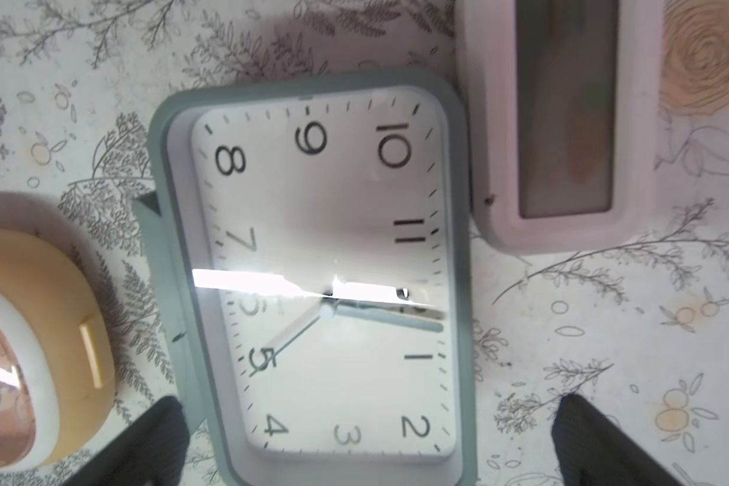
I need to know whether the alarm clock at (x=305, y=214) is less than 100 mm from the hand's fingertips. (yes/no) Yes
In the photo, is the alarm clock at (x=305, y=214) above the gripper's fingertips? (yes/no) Yes
